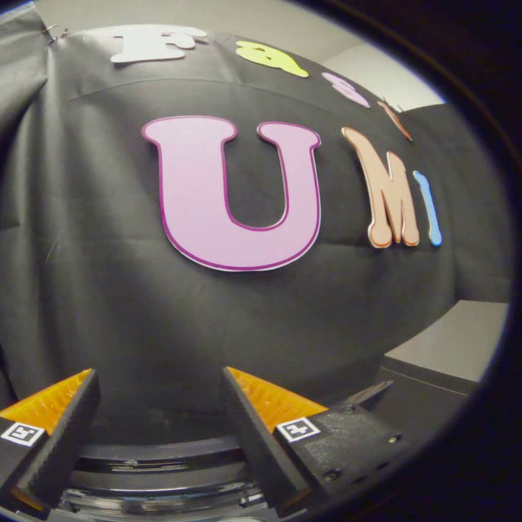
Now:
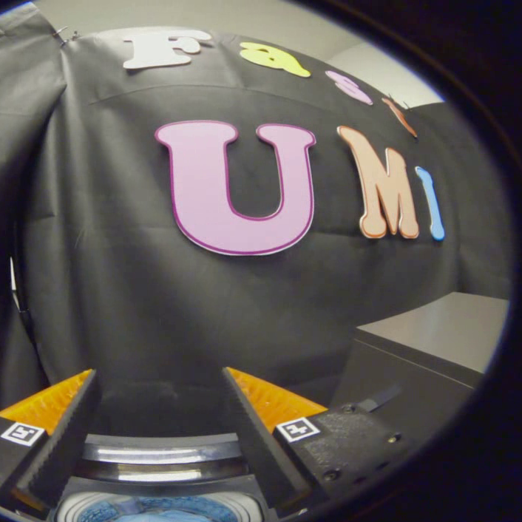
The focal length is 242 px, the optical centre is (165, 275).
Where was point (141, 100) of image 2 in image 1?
[128, 94]
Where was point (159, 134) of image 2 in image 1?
[147, 131]
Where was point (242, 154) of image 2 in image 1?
[241, 155]
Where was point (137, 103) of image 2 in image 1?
[123, 97]
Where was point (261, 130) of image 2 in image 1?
[262, 128]
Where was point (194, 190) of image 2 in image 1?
[185, 191]
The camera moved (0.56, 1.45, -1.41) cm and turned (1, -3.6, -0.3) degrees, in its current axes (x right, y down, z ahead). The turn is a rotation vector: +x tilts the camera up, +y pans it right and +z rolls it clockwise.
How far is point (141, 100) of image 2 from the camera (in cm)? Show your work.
Same point in image 1: (128, 94)
Lens distortion: too large to triangulate
Depth by eye ≈ 32.0 cm
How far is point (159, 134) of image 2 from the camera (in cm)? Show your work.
Same point in image 1: (147, 131)
Lens distortion: too large to triangulate
Depth by eye ≈ 32.2 cm
